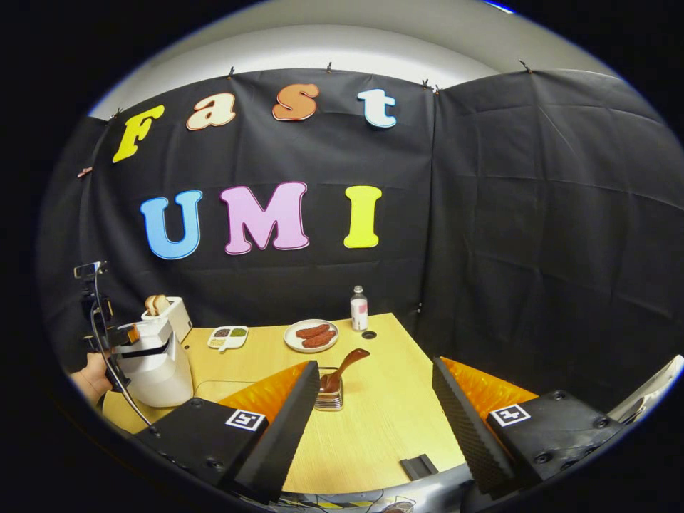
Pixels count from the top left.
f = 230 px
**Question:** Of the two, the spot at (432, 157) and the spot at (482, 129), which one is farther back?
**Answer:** The spot at (432, 157).

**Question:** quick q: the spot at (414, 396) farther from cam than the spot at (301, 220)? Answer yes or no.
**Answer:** No.

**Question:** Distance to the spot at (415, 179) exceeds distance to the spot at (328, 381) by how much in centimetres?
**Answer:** 61.4 cm.

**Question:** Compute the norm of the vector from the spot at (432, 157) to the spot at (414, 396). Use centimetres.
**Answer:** 122.5 cm.

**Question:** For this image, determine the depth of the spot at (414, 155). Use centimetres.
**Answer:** 103.9 cm.

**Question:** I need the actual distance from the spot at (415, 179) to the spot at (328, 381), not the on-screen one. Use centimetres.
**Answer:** 105.3 cm.

